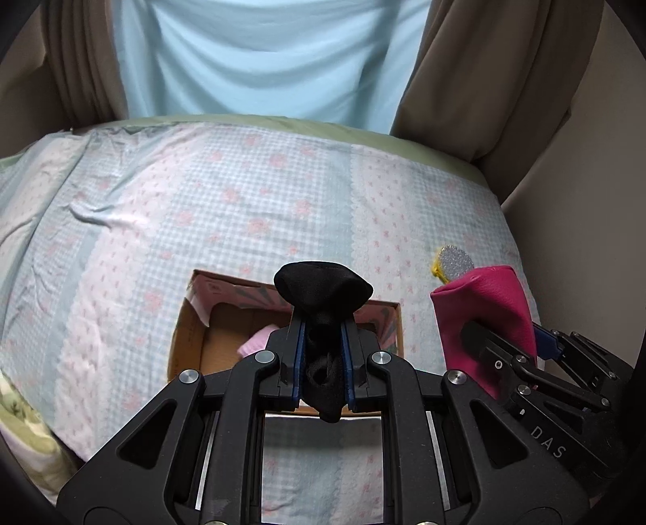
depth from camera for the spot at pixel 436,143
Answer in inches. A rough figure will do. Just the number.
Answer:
31
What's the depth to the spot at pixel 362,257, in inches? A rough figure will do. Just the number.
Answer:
20
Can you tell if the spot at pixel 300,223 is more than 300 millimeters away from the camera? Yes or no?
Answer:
yes
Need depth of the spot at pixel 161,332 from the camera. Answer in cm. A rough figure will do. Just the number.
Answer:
36
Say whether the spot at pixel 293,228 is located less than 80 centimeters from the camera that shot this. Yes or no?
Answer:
yes
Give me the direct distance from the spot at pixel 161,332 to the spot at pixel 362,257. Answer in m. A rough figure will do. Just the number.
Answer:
0.42
